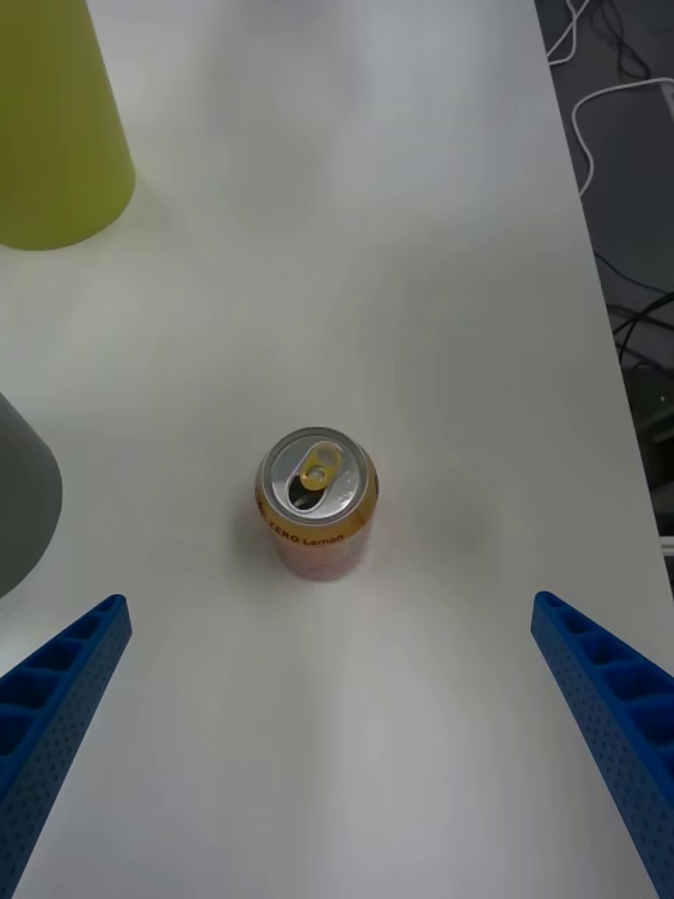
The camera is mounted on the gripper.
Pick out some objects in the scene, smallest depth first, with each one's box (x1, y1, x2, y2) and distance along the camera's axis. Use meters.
1. soda can: [256, 428, 379, 580]; 0.280 m
2. yellow-green cylinder: [0, 0, 135, 249]; 0.455 m
3. black cable: [588, 0, 653, 81]; 1.937 m

